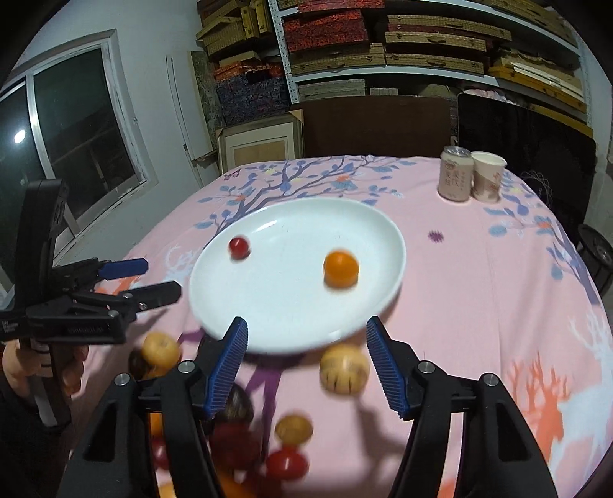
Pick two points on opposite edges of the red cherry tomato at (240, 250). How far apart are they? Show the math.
Actual size ≈ 3.3 cm
Edges: (235, 236), (243, 259)
Size in pixels = √((243 − 235)² + (259 − 236)²) = 24 px
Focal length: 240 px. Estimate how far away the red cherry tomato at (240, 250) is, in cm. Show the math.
Depth = focal length × actual size ÷ size in pixels = 240 × 3.3 ÷ 24 = 33.0 cm
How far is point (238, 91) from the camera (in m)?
1.27
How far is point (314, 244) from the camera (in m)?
0.32
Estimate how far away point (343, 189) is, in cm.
44.3
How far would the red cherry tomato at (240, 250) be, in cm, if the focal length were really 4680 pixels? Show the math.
Depth = focal length × actual size ÷ size in pixels = 4680 × 3.3 ÷ 24 = 643.5 cm
